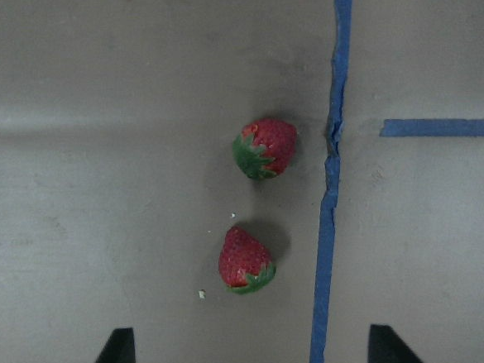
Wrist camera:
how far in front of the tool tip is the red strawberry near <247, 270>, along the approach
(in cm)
5.1
